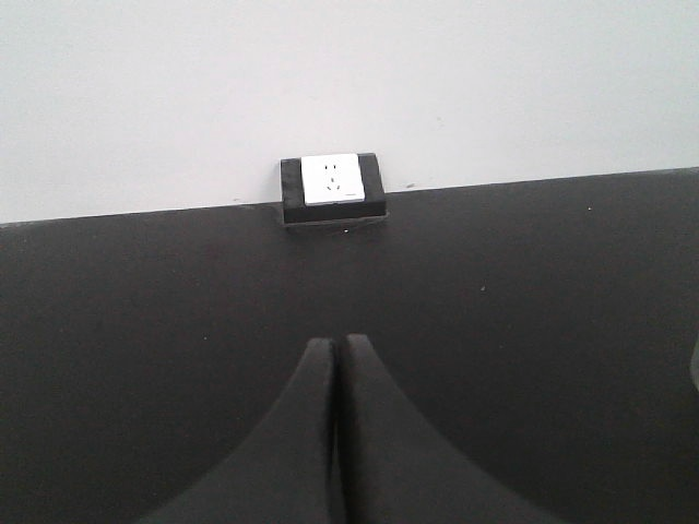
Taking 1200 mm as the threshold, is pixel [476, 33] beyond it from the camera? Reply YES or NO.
NO

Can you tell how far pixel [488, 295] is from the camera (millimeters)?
574 mm

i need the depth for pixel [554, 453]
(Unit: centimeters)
38.7 cm

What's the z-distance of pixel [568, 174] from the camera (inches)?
34.7 in

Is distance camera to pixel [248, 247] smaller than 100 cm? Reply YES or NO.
YES

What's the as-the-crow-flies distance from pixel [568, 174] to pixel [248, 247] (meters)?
0.535 m

